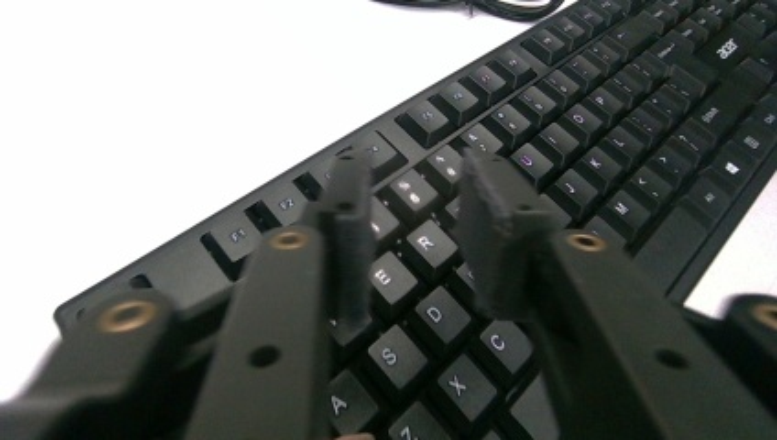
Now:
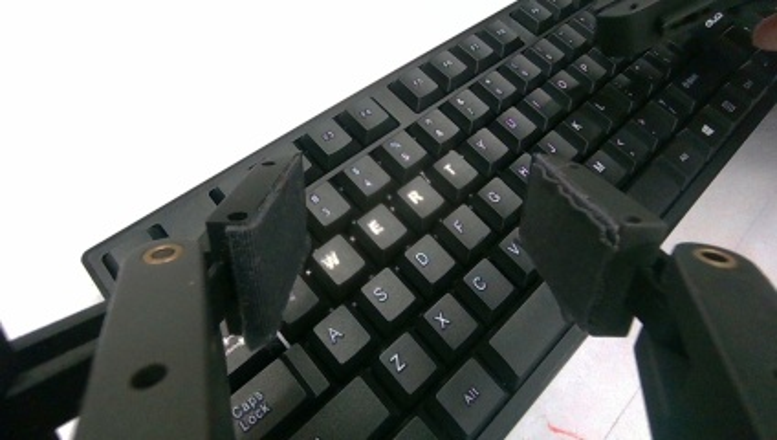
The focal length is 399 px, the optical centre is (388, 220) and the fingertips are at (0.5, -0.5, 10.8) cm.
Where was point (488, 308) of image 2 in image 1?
[506, 369]
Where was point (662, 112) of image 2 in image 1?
[683, 148]
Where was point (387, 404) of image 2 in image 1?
out of view
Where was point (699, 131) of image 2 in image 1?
[723, 169]
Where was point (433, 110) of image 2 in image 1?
[443, 147]
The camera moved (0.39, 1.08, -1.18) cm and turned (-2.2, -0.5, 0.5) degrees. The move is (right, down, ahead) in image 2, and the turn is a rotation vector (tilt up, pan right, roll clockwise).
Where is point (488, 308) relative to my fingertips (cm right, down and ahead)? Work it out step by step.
Same point in image 1: (506, 369)
Lens distortion: small
With the camera's turn undone = (506, 369) rotated by (2.2, 0.5, -0.5) degrees = (509, 351)
Disparity in y = 351 - 308 = 43 px
Pixels from centre = 351 - 220 = 131 px
Depth = (focal length * move down - pixels from centre * move ahead) / disparity = (399 * 1.08 - 131 * (-1.18)) / 43 = (430.92 - (-154.58)) / 43 = 585.5 / 43 = 13.6 cm
Right of the camera = (x - centre x) * depth / focal length = (488 - 388) * 13.6 / 399 = 3.4 cm
Down from the camera = (y - centre y) * depth / focal length = (308 - 220) * 13.6 / 399 = 3.0 cm
Offset = (right, down, depth) - fingertips = (3.4, 3.0, 13.6) - (0.5, -0.5, 10.8) = (2.9, 3.5, 2.8) cm
Between the fingers? no
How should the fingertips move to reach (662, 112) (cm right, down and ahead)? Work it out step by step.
Same point in image 1: (683, 148)
Lens distortion: small
With the camera's turn undone = (683, 148) rotated by (2.2, 0.5, -0.5) degrees = (690, 129)
Disparity in x = 690 - 662 = 28 px
Pixels from centre = 690 - 388 = 302 px
Depth = (focal length * move right - pixels from centre * move ahead) / disparity = (399 * 0.39 - 302 * (-1.18)) / 28 = (155.61 - (-356.36)) / 28 = 511.97 / 28 = 18.3 cm
Right of the camera = (x - centre x) * depth / focal length = (662 - 388) * 18.3 / 399 = 12.6 cm
Down from the camera = (y - centre y) * depth / focal length = (112 - 220) * 18.3 / 399 = -5.0 cm
Offset = (right, down, depth) - fingertips = (12.6, -5.0, 18.3) - (0.5, -0.5, 10.8) = (12.1, -4.5, 7.5) cm
Between the fingers? no
